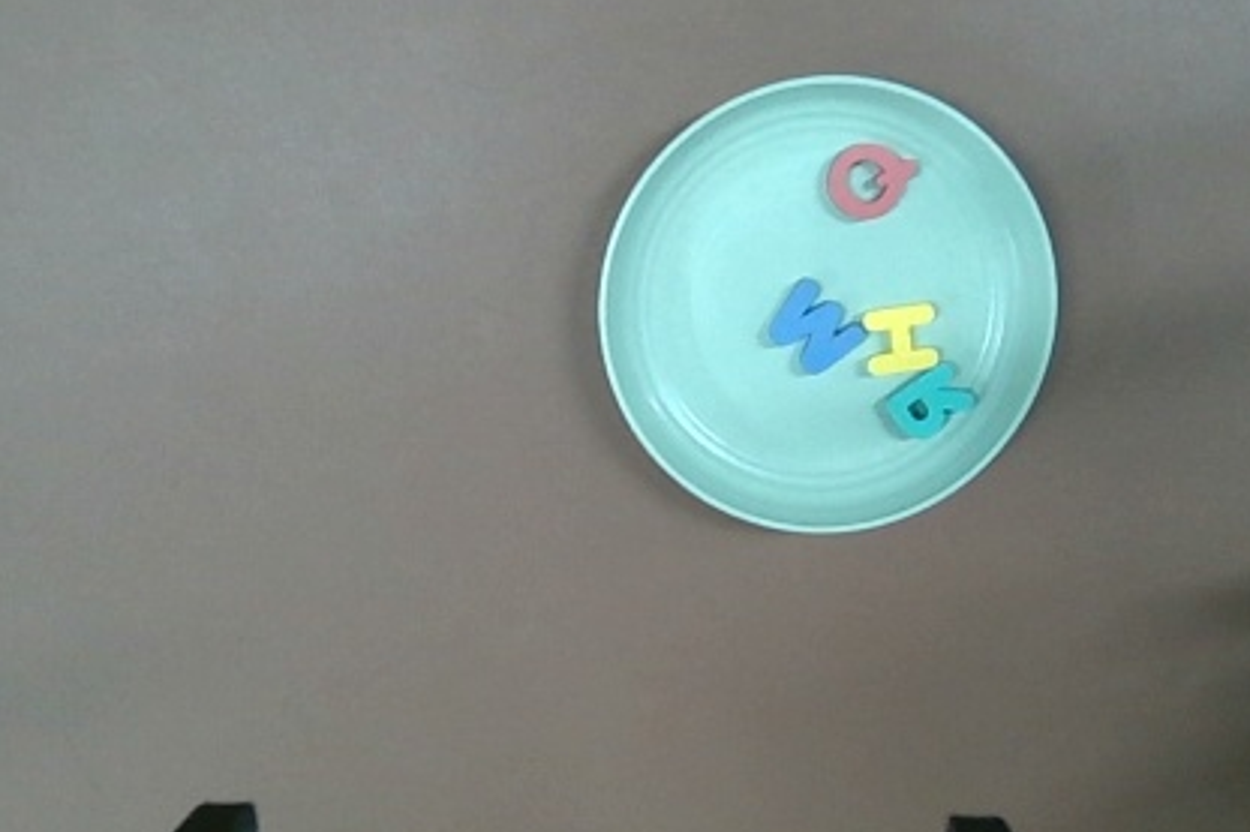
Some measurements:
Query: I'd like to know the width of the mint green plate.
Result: 19.7 cm
